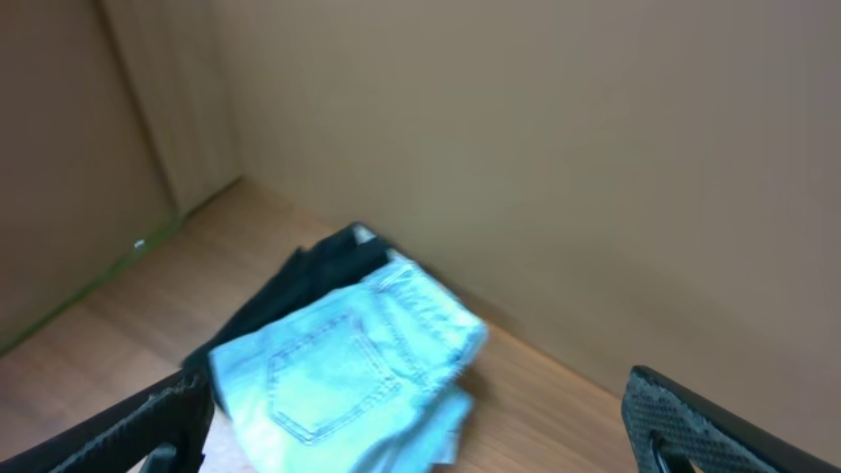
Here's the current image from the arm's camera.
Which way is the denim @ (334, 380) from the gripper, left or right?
left
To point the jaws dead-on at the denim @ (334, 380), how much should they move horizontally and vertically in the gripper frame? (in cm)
9.2 left, 26.5 down
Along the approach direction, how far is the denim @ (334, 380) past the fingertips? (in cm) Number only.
27.1
